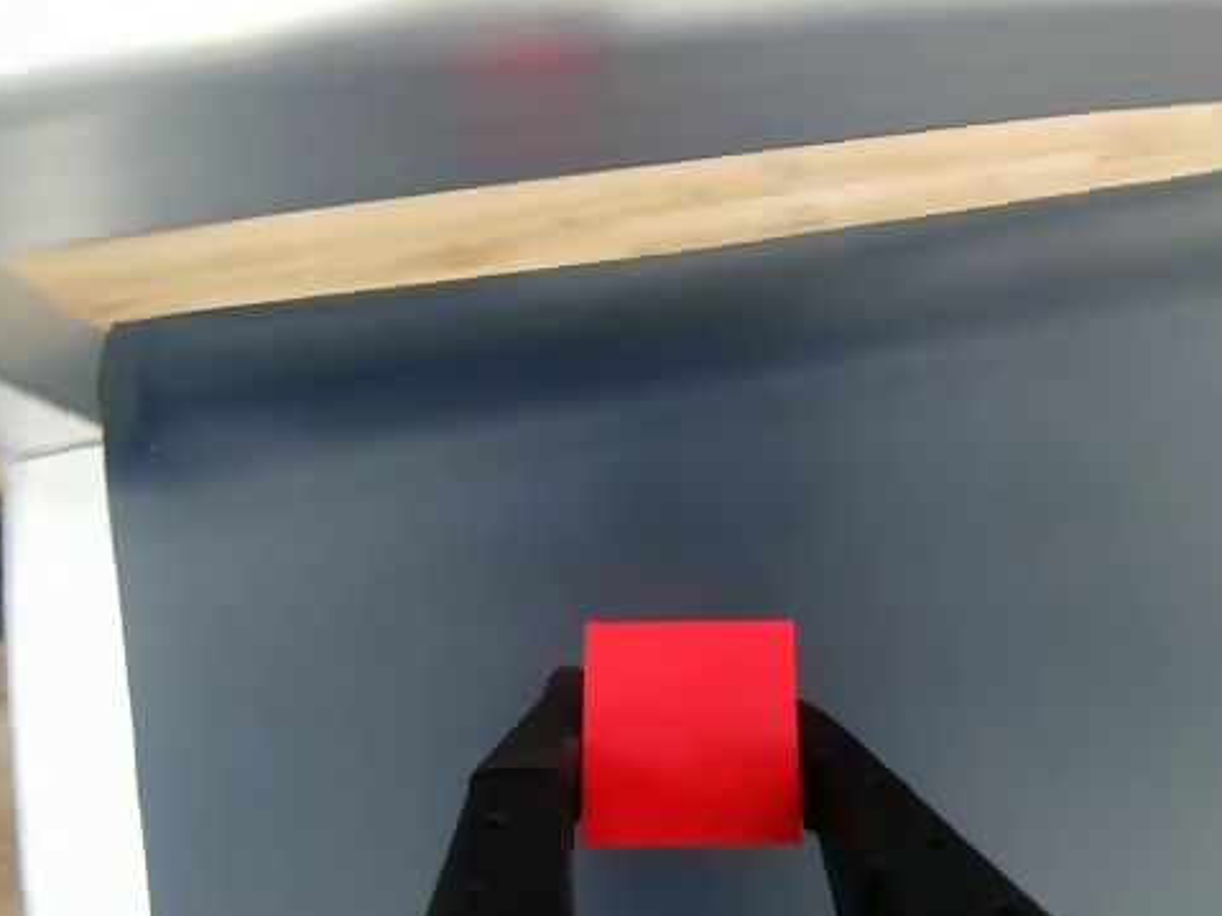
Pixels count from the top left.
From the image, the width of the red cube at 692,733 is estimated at 1.5 in.
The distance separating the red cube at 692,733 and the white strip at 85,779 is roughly 5.3 in.
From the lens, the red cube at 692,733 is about 4.4 in away.
